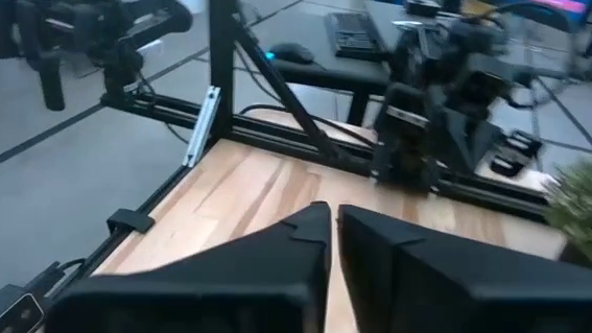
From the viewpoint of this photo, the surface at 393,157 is 62.0 cm away.
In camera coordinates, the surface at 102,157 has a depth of 190.4 cm.
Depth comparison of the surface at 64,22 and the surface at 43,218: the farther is the surface at 43,218.
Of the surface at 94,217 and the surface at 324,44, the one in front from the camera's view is the surface at 324,44.
